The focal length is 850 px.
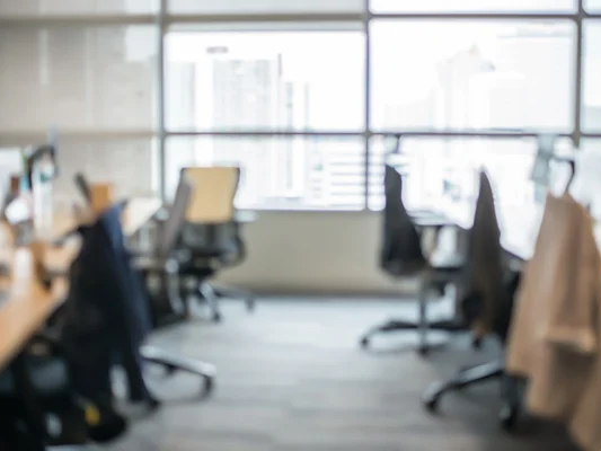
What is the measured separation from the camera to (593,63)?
20.8 ft

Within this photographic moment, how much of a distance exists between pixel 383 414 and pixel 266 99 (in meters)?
3.28

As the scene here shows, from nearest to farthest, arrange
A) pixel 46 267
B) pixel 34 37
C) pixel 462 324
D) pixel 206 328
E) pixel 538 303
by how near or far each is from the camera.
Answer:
pixel 538 303, pixel 46 267, pixel 462 324, pixel 206 328, pixel 34 37

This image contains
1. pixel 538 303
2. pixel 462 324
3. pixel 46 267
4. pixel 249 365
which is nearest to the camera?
pixel 538 303

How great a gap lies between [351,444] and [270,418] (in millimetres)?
466

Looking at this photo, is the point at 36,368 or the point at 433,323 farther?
the point at 433,323

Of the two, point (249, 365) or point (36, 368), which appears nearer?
point (36, 368)

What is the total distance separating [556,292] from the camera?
2.48m

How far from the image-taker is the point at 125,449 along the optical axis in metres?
3.42

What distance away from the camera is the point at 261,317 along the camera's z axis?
5.77m

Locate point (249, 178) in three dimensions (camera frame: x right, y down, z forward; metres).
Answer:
(-0.39, -0.36, 6.61)

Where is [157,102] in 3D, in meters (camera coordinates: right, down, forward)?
(-1.08, -0.93, 6.44)

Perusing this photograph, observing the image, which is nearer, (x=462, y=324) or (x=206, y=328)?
(x=462, y=324)

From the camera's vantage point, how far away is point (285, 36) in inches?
256

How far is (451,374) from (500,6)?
3.10 meters

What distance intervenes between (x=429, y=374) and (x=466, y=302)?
1.00 meters

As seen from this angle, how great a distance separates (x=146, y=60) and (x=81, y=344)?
4.22m

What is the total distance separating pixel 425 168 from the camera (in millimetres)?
6525

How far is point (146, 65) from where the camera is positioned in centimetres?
639

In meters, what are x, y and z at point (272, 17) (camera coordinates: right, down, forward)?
(-0.21, -1.55, 6.36)

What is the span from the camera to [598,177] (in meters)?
4.38

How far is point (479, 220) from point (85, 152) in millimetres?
3832

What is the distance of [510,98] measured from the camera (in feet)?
21.2
